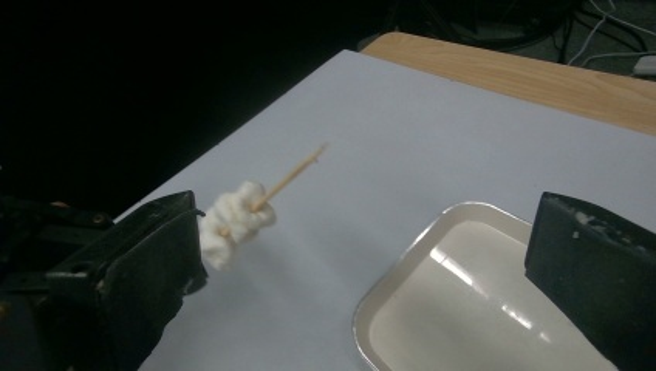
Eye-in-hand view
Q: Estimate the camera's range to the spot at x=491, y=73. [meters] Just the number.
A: 0.42
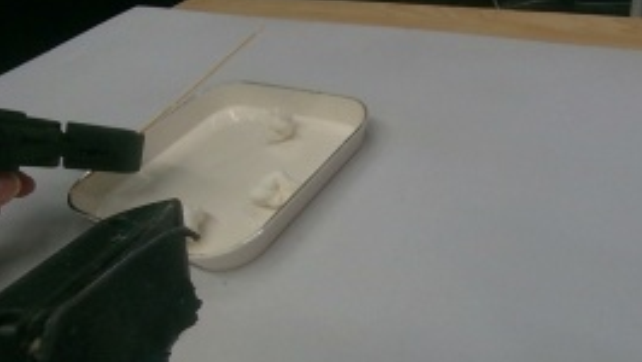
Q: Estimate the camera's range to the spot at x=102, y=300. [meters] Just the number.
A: 0.07
